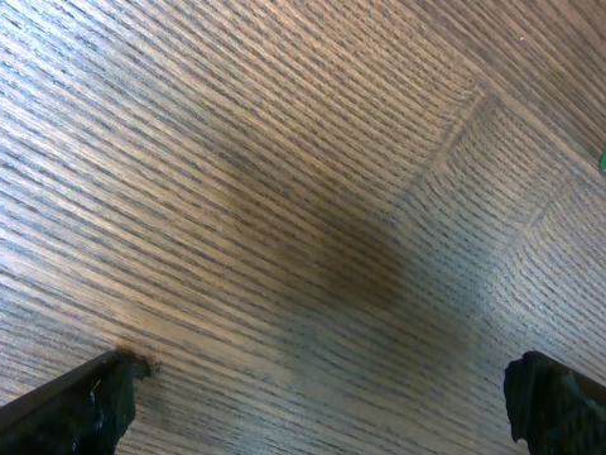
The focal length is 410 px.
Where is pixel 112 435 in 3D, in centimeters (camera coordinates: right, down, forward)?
(-4.1, 4.6, 9.1)

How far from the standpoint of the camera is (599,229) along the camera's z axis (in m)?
0.119

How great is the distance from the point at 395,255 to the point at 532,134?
49 millimetres

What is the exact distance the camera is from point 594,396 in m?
0.068

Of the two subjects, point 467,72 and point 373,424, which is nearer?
point 467,72

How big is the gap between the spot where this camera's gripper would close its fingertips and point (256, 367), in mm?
21

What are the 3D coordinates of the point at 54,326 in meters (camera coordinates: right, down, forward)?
(-0.056, 0.023, 0.096)

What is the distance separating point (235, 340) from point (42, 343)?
0.143ft

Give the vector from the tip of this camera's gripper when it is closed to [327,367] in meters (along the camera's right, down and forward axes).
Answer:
(0.003, 0.004, 0.017)

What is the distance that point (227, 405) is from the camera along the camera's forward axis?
10.9 centimetres

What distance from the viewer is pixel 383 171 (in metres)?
0.101

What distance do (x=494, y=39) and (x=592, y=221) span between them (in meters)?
0.063

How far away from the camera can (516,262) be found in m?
0.116

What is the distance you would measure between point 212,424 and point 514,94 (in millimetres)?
117

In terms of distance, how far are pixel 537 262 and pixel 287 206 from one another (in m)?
0.077

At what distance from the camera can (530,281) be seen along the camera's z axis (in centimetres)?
11.9

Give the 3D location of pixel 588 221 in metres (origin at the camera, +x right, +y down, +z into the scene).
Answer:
(0.086, -0.002, 0.117)

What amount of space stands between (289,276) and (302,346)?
0.81 inches

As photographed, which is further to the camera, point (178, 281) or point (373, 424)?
point (373, 424)

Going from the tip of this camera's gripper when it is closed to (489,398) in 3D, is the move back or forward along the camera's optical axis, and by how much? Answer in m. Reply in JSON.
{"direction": "forward", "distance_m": 0.032}

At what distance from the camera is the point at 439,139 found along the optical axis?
102 mm

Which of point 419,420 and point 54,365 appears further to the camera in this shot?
point 419,420

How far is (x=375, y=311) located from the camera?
11.1 centimetres

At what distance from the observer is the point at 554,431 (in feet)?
0.256

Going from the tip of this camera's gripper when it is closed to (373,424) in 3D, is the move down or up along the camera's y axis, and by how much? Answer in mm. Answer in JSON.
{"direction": "down", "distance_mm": 25}
